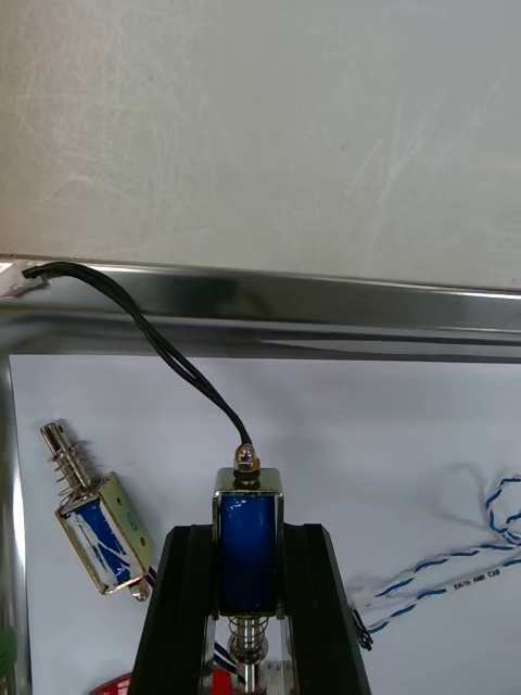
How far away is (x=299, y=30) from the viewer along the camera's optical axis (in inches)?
4.74

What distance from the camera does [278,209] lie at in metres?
0.128

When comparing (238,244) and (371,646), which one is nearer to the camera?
(238,244)

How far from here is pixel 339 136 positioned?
0.417 feet

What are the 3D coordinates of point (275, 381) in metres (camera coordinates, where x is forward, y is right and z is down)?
(0.137, 0.008, 0.014)

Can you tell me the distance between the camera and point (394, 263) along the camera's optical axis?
13.6 centimetres

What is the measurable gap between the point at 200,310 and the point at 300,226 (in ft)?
0.161

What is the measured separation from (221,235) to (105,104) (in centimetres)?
4.8

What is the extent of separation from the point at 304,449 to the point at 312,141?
0.318ft

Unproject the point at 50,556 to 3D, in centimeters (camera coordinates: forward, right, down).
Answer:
(13.7, -6.5, 7.2)

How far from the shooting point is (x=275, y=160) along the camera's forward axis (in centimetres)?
12.6

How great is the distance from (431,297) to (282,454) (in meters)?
0.070

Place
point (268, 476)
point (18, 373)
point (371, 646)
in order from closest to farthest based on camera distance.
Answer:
point (268, 476) < point (18, 373) < point (371, 646)

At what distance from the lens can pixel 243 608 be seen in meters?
0.095

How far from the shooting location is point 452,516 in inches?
6.15

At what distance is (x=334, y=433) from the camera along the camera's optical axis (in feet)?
0.471

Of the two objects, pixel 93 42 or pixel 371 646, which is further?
pixel 371 646
